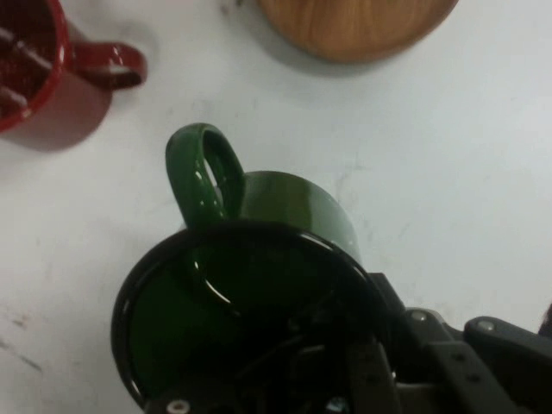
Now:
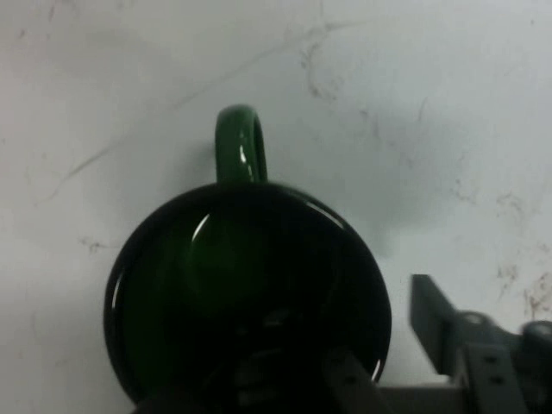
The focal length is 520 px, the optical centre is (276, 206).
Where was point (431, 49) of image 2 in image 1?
[416, 193]
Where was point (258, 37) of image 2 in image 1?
[314, 152]
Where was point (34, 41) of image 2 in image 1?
[178, 112]
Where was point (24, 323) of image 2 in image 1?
[97, 285]
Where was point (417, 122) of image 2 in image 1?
[396, 234]
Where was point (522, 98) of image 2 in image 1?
[464, 240]
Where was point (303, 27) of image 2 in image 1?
[342, 155]
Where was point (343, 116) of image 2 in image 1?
[351, 215]
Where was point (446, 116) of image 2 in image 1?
[415, 236]
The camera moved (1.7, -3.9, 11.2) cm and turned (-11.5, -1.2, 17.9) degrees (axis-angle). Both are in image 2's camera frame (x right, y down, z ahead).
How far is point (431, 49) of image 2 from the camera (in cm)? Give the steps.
In image 1: (416, 193)
Lens distortion: small
Without the rotation = (416, 193) rotated by (11.5, 1.2, -17.9) degrees = (405, 41)
Disparity in x = 405 - 431 = -26 px
Pixels from centre = 405 - 276 = 129 px
Depth = (focal length · move right - pixels from centre · move ahead) / disparity = (520 · 1.7 - 129 · 11.2) / (-26) = (884 - 1444.8) / (-26) = -560.8 / (-26) = 21.6 cm
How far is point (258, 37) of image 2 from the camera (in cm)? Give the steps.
In image 1: (314, 152)
Lens distortion: small
Without the rotation = (314, 152) rotated by (11.5, 1.2, -17.9) degrees = (291, 33)
Disparity in x = 291 - 258 = 33 px
Pixels from centre = 291 - 276 = 15 px
Depth = (focal length · move right - pixels from centre · move ahead) / disparity = (520 · 1.7 - 15 · 11.2) / 33 = (884 - 168) / 33 = 716 / 33 = 21.7 cm
